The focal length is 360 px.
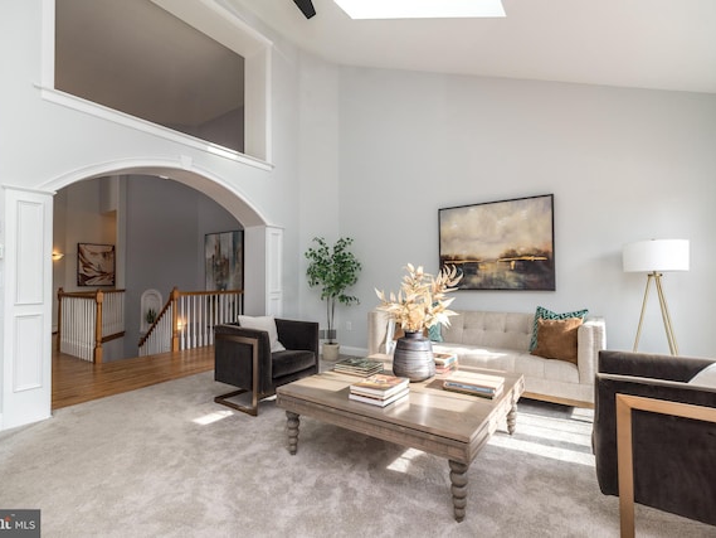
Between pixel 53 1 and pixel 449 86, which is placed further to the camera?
pixel 449 86

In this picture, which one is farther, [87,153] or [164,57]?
[164,57]

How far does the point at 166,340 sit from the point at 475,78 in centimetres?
618

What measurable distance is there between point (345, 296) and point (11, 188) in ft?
12.2

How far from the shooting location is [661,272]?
3361 millimetres

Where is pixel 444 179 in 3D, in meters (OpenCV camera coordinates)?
(1.13, -1.16, 4.64)

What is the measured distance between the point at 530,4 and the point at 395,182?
98.2 inches

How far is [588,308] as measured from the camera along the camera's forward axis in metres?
3.71

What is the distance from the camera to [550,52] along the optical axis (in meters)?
3.42

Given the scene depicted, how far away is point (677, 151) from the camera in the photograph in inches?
132

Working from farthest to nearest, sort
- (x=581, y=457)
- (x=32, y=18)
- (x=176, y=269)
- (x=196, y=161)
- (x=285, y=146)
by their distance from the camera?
(x=176, y=269) > (x=285, y=146) > (x=196, y=161) > (x=32, y=18) > (x=581, y=457)

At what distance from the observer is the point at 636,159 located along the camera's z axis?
3529 millimetres

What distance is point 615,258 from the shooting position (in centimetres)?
359

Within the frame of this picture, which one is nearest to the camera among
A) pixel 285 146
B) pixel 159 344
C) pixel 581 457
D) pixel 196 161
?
pixel 581 457

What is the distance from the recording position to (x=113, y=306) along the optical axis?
7274mm

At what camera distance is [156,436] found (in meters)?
2.60

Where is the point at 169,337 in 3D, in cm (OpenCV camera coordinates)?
(-322, 116, 606)

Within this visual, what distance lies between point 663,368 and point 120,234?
354 inches

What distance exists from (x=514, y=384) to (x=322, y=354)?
3.27m

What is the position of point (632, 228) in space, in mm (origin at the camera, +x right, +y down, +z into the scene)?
(2699, -396, 3523)

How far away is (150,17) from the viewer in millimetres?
4731

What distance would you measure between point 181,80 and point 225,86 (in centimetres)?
74

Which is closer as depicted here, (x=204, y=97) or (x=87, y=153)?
(x=87, y=153)
